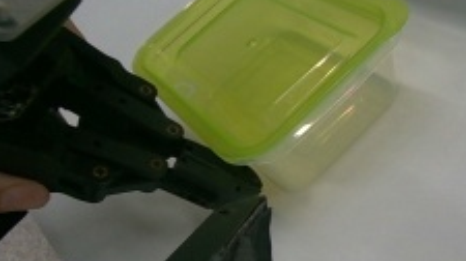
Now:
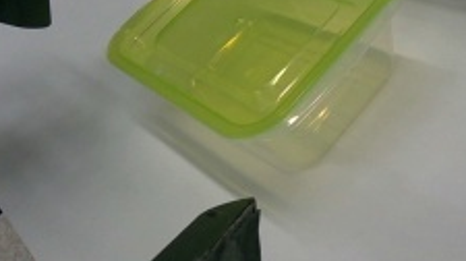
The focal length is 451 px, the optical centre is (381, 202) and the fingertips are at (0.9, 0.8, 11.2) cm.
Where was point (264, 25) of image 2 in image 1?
[280, 43]
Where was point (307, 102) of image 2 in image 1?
[312, 122]
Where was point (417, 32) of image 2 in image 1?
[418, 60]
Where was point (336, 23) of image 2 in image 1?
[345, 47]
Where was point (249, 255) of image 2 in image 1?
[261, 253]
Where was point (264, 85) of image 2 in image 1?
[273, 104]
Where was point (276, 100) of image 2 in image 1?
[283, 118]
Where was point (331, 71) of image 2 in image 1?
[336, 93]
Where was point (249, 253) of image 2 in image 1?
[261, 251]
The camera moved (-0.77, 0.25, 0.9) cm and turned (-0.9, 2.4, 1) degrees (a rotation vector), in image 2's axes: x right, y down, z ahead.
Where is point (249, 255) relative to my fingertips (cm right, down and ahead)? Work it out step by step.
Same point in image 1: (261, 253)
Lens distortion: small
Without the rotation = (261, 253) rotated by (0.9, -2.4, -1) degrees = (242, 249)
Parallax in x = 242 - 249 = -7 px, too small to triangulate
Depth by eye: about 8.9 cm
Right of the camera = (x - centre x) * depth / focal length = (249 - 381) * 8.9 / 451 = -2.6 cm
Down from the camera = (y - centre y) * depth / focal length = (255 - 202) * 8.9 / 451 = 1.0 cm
Offset = (right, down, depth) - fingertips = (-2.6, 1.0, 8.9) - (0.9, 0.8, 11.2) = (-3.5, 0.2, -2.3) cm
If I closed now, would that point be between the fingertips? maybe
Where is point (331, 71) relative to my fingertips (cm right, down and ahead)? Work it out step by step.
Same point in image 1: (336, 93)
Lens distortion: small
Without the rotation = (336, 93) rotated by (0.9, -2.4, -1) degrees = (315, 86)
Parallax in x = 315 - 331 = -16 px
Pixels from centre = 315 - 381 = -66 px
Depth = (focal length * move right - pixels from centre * move ahead) / parallax = (451 * (-0.77) - (-66) * 0.9) / (-16) = (-347.27 - (-59.4)) / (-16) = -287.87 / (-16) = 18.0 cm
Right of the camera = (x - centre x) * depth / focal length = (331 - 381) * 18.0 / 451 = -2.0 cm
Down from the camera = (y - centre y) * depth / focal length = (71 - 202) * 18.0 / 451 = -5.2 cm
Offset = (right, down, depth) - fingertips = (-2.0, -5.2, 18.0) - (0.9, 0.8, 11.2) = (-2.9, -6.0, 6.8) cm
If I closed now, would that point be between the fingertips? no
